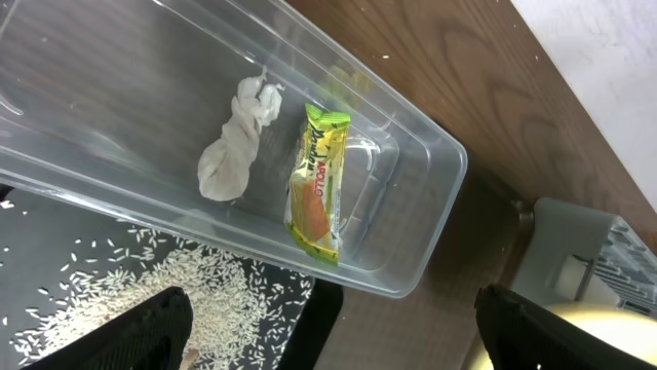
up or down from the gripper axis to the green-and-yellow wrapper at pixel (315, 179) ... down
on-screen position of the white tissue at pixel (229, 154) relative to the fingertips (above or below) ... above
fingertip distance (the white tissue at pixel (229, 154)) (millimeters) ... 178
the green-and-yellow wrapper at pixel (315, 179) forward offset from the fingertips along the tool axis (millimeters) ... 166
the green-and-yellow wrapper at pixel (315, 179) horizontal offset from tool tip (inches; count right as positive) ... -0.5
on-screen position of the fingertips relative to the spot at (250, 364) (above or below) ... above
